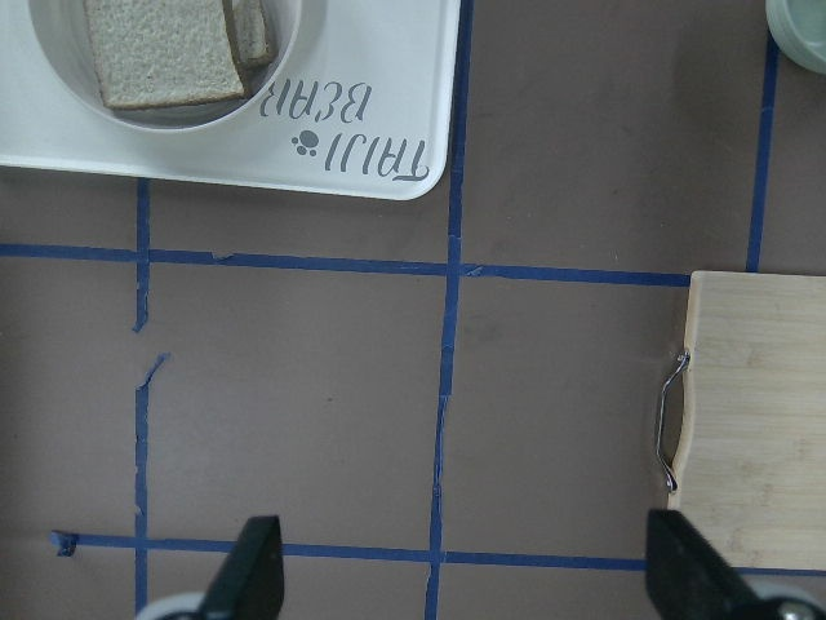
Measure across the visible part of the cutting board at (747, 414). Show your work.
Real span ~ 23.7 cm
Edge pixels: (747, 274), (747, 566)
Span in pixels = 566 - 274 = 292 px
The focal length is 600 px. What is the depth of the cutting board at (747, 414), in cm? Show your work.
Depth = focal length * real span / span in pixels = 600 * 23.7 / 292 = 48.7 cm
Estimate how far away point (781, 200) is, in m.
0.468
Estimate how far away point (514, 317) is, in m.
0.477
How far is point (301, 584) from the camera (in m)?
0.499
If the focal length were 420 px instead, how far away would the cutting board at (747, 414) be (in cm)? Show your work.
Depth = focal length * real span / span in pixels = 420 * 23.7 / 292 = 34.1 cm
